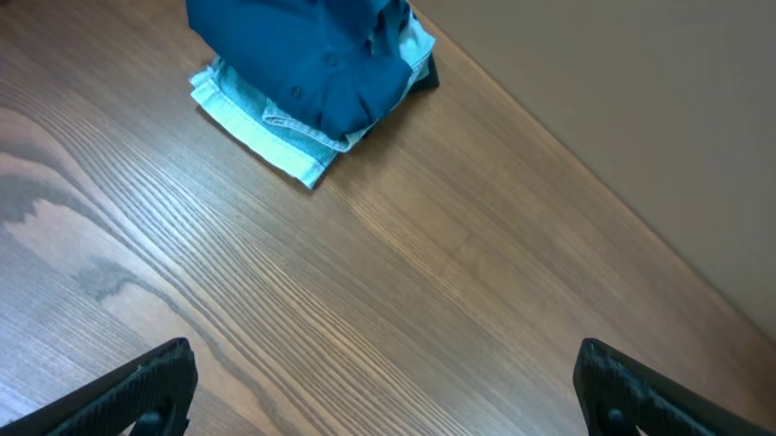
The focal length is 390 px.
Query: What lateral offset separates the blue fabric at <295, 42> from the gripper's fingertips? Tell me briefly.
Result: Close to 10.8 cm to the left.
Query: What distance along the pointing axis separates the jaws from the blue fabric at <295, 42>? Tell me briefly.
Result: 42.2 cm in the pointing direction.
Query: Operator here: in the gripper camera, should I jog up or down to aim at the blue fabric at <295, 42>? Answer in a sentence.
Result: Go up to aim at the blue fabric at <295, 42>.
